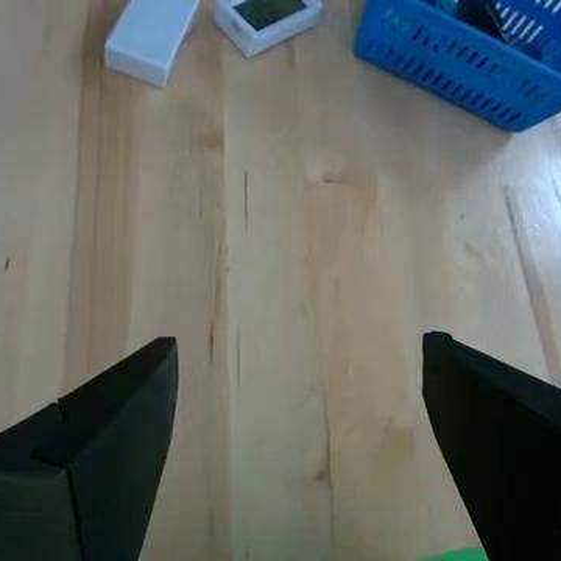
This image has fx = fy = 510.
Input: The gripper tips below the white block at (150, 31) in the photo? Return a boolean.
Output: True.
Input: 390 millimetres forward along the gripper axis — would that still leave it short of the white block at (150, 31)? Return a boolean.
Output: False
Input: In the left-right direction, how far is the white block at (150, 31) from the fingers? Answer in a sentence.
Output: Laterally, the white block at (150, 31) lies away from the gripper tips by 7.2 centimetres to the left.
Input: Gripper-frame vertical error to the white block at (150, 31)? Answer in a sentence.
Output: For the arm to point straight at the white block at (150, 31), its up/down shift in the end effector's frame is 8.3 centimetres up.
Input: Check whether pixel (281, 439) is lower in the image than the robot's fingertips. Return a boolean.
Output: True.
